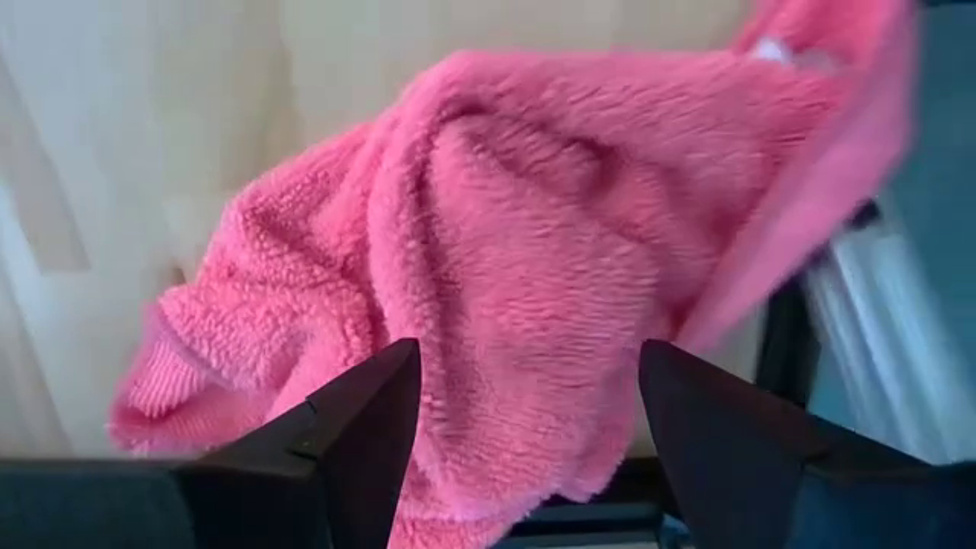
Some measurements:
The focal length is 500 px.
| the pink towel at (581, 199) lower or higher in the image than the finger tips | Higher. |
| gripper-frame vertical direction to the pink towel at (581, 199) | Up. |
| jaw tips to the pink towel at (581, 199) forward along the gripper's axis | 3.1 centimetres. |
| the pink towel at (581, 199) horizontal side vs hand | Right. |
